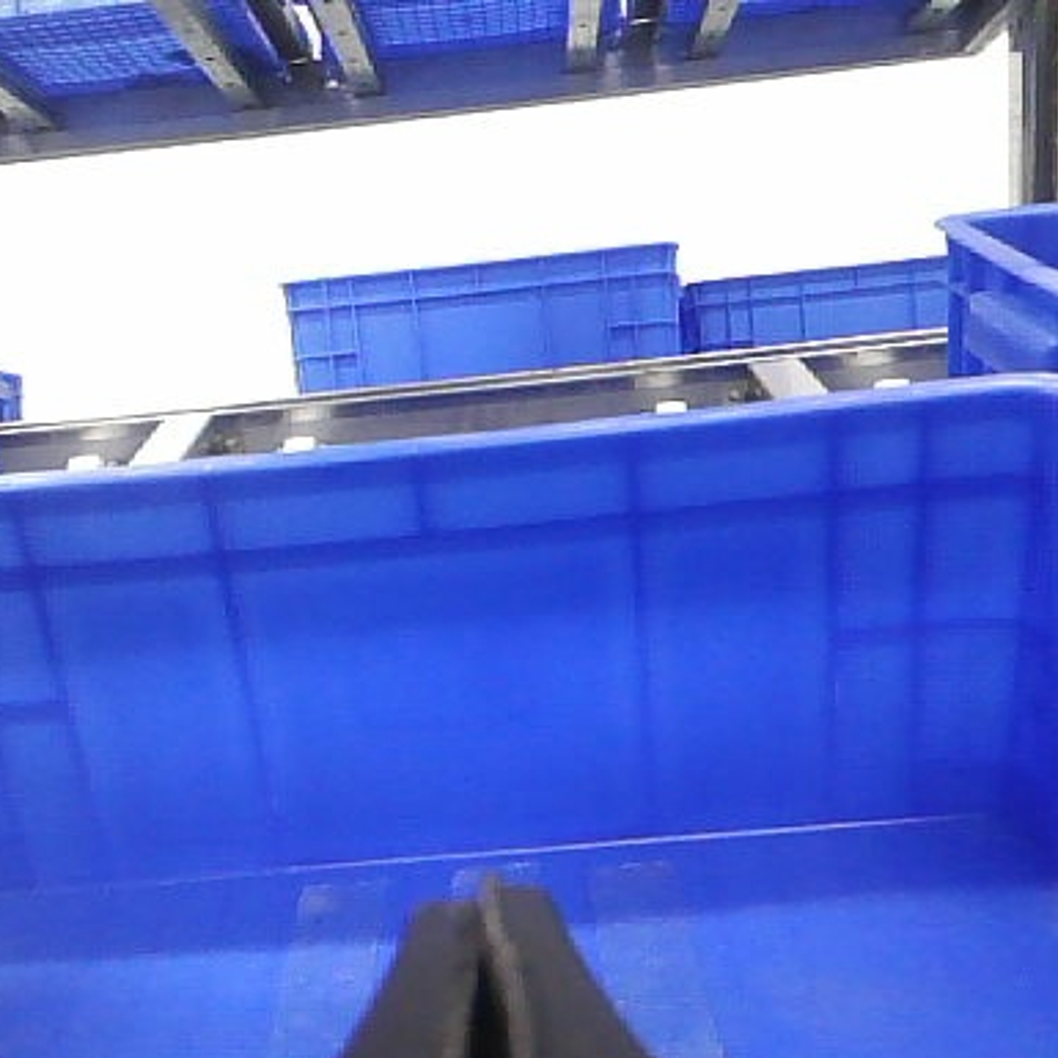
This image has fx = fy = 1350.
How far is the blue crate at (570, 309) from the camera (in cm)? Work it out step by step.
Physical span ≈ 43.0 cm
Edges: (293, 337), (678, 298)
Apparent span = √((678 - 293)² + (337 - 298)²) = 387 px
Depth = focal length × physical span / apparent span = 1350 × 43.0 / 387 = 150.0 cm
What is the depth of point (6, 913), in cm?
50.3
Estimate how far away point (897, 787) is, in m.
0.489
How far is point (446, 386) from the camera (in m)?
1.145
